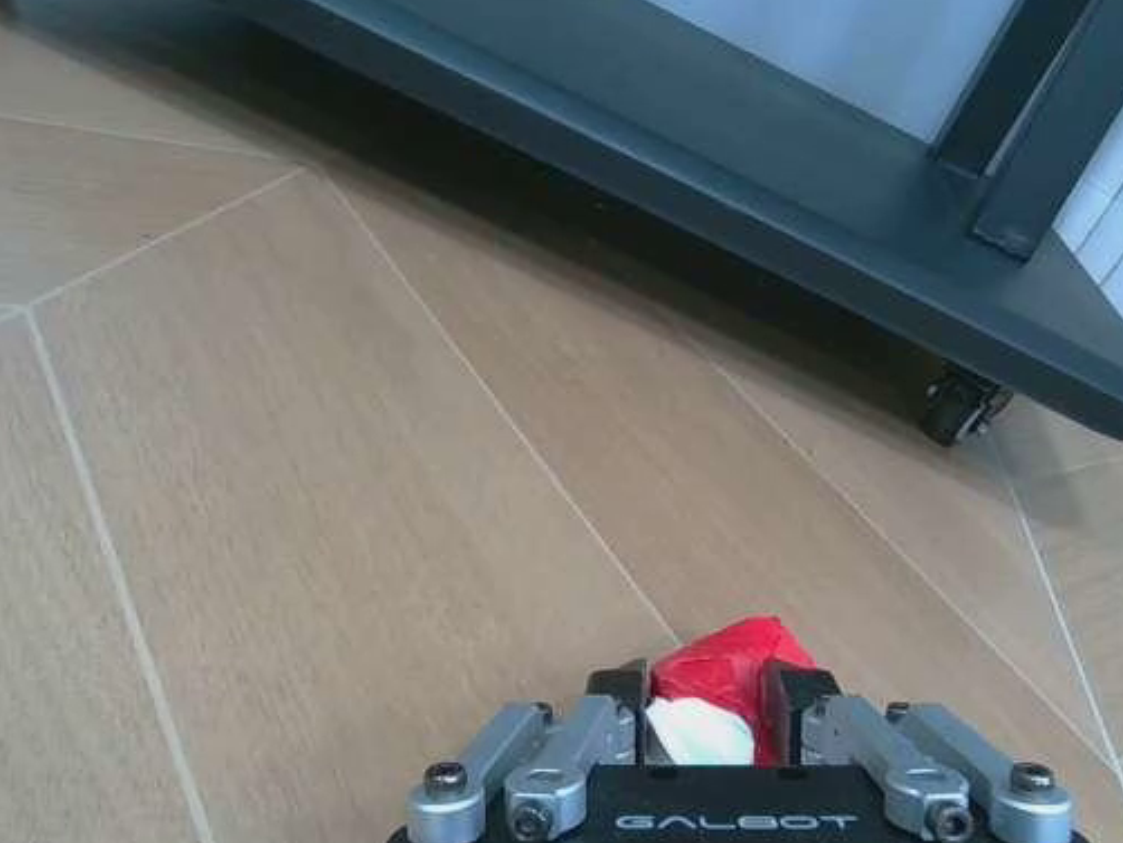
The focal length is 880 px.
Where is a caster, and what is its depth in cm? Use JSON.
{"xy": [965, 403], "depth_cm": 46.0}
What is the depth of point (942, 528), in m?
0.409
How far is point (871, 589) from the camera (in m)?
0.346
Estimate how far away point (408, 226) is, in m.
0.423
